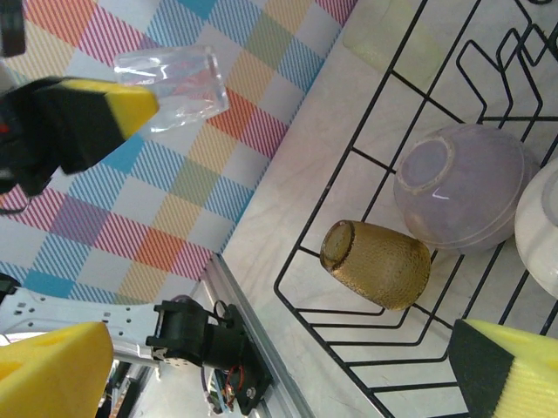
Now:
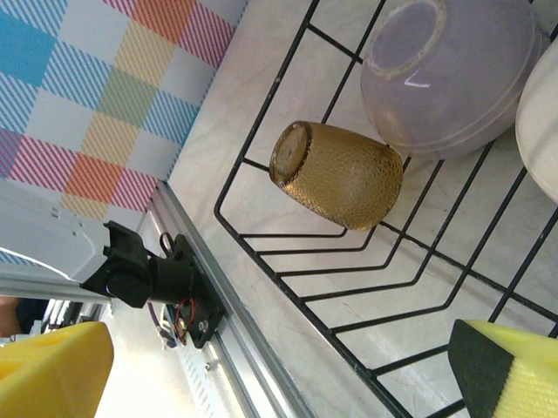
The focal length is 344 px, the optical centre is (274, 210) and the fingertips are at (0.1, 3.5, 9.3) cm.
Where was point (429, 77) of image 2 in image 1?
[446, 193]
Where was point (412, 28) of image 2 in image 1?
[430, 158]
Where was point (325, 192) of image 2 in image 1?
[365, 278]
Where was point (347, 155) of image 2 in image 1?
[383, 248]
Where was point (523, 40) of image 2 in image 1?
[516, 170]
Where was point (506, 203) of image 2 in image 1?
[517, 292]
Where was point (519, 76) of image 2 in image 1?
[515, 195]
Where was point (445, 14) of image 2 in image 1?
[454, 151]
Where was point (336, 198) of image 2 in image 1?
[375, 282]
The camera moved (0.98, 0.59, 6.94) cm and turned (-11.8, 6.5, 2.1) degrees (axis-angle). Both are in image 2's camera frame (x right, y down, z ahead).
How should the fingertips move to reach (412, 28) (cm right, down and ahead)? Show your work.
Match in image 1: (430, 158)
Lens distortion: small
Corrected for the turn = (430, 158) rotated by (11.8, -6.5, -2.1) degrees = (389, 81)
Parallax in y = 81 - 28 = 53 px
Pixels from centre = 81 - 210 = -129 px
Depth = (focal length × move down - pixels from centre × move ahead) / parallax = (344 × 0.59 - (-129) × 6.94) / 53 = (202.96 - (-895.26)) / 53 = 1098.22 / 53 = 20.7 cm
Right of the camera ≈ 8.4 cm
Down from the camera ≈ -11.1 cm
From the fingertips = (right, down, depth) - fingertips = (8.4, -11.1, 20.7) - (0.1, 3.5, 9.3) = (8.3, -14.6, 11.4) cm
Would the fingertips close on that exact spot? no
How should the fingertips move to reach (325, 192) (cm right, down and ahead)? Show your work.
Match in image 1: (365, 278)
Lens distortion: small
Corrected for the turn = (365, 278) rotated by (11.8, -6.5, -2.1) degrees = (324, 203)
Parallax in y = 203 - 192 = 11 px
Pixels from centre = 203 - 210 = -7 px
Depth = (focal length × move down - pixels from centre × move ahead) / parallax = (344 × 0.59 - (-7) × 6.94) / 11 = (202.96 - (-48.58)) / 11 = 251.54 / 11 = 22.9 cm
Right of the camera = (x - centre x) × depth / focal length = (325 - 274) × 22.9 / 344 = 3.4 cm
Down from the camera = (y - centre y) × depth / focal length = (192 - 210) × 22.9 / 344 = -1.2 cm
From the fingertips = (right, down, depth) - fingertips = (3.4, -1.2, 22.9) - (0.1, 3.5, 9.3) = (3.3, -4.7, 13.6) cm
Would the fingertips close on that exact spot? no
